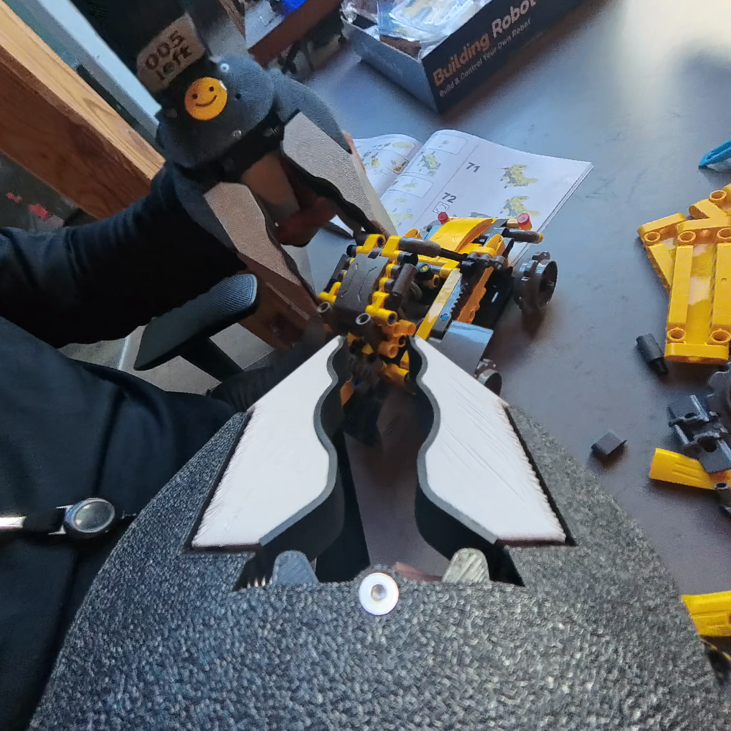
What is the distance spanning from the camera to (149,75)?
0.192 meters

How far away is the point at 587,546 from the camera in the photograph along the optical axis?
0.195 feet

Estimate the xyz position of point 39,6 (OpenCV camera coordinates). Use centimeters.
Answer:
(-283.5, -311.6, 321.5)

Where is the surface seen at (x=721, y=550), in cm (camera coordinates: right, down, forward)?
(15.1, 7.9, 13.5)

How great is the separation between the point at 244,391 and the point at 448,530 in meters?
0.384

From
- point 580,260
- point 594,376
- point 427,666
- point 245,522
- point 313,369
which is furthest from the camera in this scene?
point 580,260

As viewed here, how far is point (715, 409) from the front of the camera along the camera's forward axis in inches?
5.83

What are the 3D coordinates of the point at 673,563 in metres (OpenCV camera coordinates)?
(0.135, 0.087, 0.140)

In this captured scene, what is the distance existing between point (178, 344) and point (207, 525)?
0.452 meters

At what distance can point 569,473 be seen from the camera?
0.240 feet

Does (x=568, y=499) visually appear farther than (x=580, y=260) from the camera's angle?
No

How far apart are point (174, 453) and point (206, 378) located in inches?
55.08

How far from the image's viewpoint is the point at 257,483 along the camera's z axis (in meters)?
0.074

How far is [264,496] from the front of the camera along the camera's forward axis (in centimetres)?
7.1

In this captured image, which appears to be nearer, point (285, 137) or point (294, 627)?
point (294, 627)

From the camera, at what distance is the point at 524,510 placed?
0.217 feet

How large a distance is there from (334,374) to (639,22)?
44.7cm

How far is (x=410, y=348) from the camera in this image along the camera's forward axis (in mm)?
136

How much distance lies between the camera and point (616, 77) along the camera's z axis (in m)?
0.289

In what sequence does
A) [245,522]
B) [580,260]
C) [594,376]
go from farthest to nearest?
[580,260] > [594,376] > [245,522]

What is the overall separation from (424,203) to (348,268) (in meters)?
0.173

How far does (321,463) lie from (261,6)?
112.1 cm
